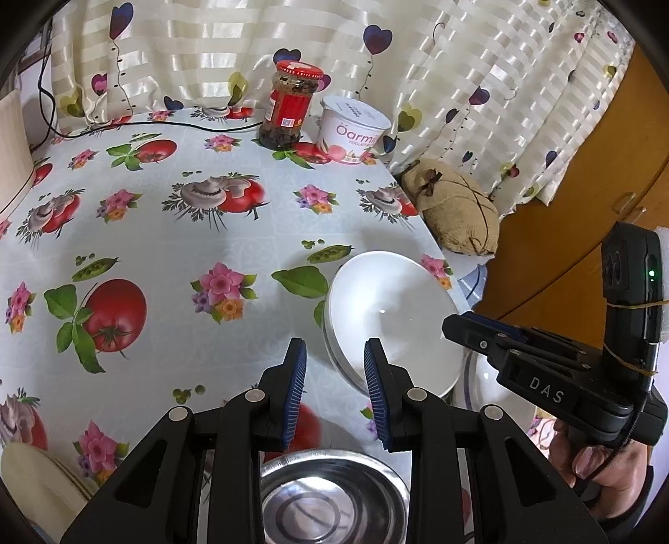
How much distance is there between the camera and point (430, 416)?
0.216ft

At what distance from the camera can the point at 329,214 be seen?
302 mm

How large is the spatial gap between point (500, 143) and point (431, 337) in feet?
2.483

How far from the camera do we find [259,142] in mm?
346

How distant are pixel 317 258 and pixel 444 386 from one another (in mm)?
169

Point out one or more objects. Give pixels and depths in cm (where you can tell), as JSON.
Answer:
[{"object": "yoghurt tub", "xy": [355, 129], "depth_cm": 32.7}, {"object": "white bowl", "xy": [384, 314]}, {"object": "steel bowl", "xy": [330, 498], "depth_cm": 14.3}, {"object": "red-lidded jar", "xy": [288, 109], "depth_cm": 28.9}]

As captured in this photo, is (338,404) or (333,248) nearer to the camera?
(338,404)

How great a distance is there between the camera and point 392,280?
0.631 ft

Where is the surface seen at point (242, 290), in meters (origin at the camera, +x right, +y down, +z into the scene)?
(-0.078, 0.008, 0.213)

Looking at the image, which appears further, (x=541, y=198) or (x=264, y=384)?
(x=541, y=198)

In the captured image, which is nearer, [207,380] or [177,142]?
[207,380]

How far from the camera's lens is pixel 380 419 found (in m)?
0.076

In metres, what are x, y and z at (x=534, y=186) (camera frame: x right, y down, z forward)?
(0.639, -0.301, 0.590)

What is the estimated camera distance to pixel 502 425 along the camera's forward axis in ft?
0.183

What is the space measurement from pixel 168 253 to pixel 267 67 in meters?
0.343

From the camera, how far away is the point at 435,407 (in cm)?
6.9

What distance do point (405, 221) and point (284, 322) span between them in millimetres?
232

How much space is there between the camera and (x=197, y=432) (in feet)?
0.197
